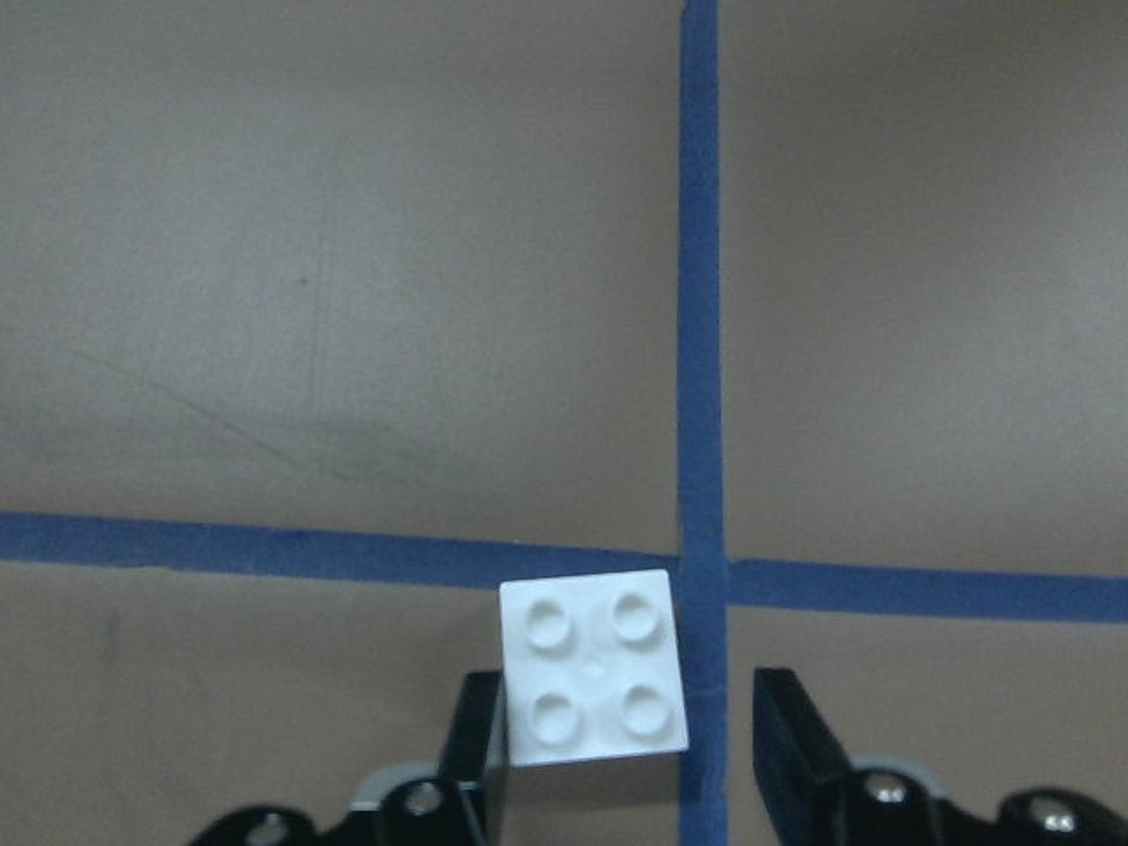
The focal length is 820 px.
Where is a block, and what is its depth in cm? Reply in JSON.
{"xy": [589, 642], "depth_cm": 15.1}
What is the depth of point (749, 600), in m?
0.173
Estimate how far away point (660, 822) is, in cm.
15.9
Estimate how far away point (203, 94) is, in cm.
20.5
